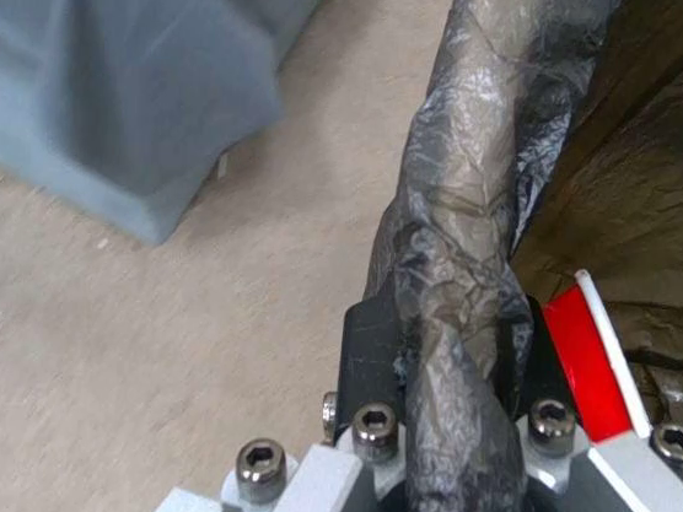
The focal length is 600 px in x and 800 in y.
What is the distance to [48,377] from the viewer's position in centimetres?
57.2

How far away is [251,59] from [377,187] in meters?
0.217

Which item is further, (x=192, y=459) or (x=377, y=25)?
(x=377, y=25)

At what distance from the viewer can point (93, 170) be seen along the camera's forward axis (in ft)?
1.530

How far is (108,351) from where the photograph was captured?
22.80 inches

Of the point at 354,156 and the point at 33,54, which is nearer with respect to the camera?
the point at 33,54

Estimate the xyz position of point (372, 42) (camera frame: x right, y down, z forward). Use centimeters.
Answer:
(4.0, -20.1, 74.5)

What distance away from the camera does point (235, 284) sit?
603 millimetres

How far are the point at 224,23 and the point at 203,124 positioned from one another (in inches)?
2.53

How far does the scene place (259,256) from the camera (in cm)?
61.7

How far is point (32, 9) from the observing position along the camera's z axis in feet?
1.373

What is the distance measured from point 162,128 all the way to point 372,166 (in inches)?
10.07

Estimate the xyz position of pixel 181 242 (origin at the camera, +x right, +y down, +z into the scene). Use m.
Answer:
(-0.163, -0.011, 0.630)

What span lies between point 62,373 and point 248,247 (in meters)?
0.192

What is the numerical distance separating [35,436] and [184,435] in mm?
132

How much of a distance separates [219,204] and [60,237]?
16.4 cm

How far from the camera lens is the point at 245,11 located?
20.10 inches

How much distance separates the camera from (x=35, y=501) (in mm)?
521

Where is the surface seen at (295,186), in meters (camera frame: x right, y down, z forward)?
(-0.049, -0.057, 0.654)

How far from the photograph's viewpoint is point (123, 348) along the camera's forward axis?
0.581m
